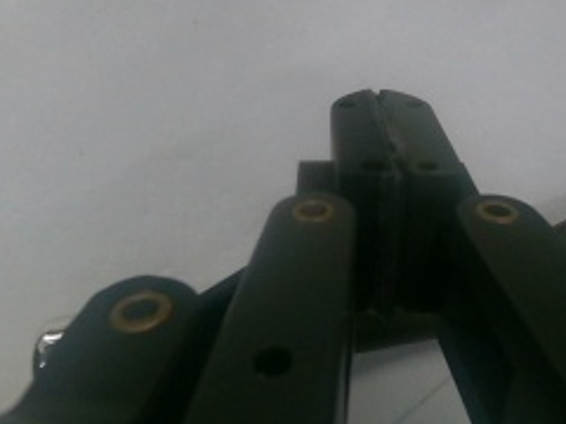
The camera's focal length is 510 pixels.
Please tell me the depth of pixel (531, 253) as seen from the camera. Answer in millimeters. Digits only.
68

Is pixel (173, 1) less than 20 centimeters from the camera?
Yes.

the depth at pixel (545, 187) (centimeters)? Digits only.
13.5

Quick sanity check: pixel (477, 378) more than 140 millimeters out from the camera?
No.

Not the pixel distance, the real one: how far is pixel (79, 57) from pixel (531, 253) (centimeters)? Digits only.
12.8

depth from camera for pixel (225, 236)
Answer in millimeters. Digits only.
135

